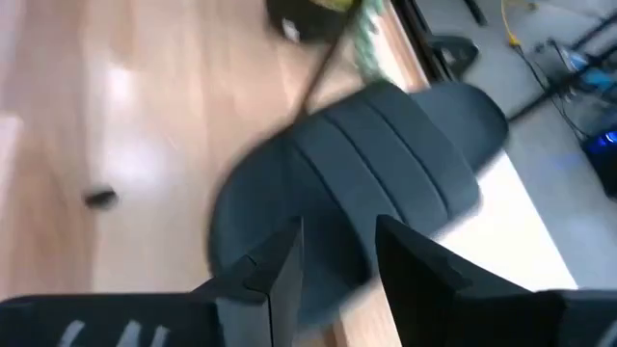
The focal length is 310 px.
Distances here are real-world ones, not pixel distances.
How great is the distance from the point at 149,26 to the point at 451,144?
256 millimetres

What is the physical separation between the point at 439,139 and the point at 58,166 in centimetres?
21.9

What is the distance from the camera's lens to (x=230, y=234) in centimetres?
13.4

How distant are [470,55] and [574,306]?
16.33 inches

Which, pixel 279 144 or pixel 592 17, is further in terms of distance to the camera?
pixel 592 17

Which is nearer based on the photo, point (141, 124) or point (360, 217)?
point (360, 217)

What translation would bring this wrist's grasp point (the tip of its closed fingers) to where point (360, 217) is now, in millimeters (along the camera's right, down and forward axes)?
(9, 0, 24)

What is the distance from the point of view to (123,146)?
20.6cm

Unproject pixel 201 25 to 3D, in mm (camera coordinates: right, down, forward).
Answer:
(-101, -135, 281)

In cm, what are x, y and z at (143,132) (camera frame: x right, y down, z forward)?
(-11.8, -2.9, 21.5)

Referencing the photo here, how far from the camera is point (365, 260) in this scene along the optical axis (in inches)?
5.11

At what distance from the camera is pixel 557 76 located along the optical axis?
263.0 cm

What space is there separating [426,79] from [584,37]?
3520 millimetres

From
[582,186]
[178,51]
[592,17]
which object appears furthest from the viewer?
[592,17]

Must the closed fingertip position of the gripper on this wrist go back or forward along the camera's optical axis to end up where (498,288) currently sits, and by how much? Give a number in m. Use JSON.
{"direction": "back", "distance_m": 0.050}

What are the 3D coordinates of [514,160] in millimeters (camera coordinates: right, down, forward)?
(1236, -87, 1908)

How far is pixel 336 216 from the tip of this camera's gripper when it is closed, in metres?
0.02

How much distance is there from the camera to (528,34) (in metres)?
2.92

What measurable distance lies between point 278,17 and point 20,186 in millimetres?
239

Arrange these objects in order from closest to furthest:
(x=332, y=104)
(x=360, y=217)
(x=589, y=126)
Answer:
1. (x=360, y=217)
2. (x=332, y=104)
3. (x=589, y=126)

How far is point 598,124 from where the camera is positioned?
2420 mm

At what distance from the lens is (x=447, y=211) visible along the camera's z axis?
0.479 ft

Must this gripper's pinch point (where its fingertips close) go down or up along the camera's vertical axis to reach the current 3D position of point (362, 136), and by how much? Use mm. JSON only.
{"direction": "up", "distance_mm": 36}

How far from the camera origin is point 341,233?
13.3cm

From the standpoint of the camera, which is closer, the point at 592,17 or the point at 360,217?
the point at 360,217

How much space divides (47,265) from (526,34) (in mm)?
3741

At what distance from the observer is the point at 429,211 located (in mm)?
143
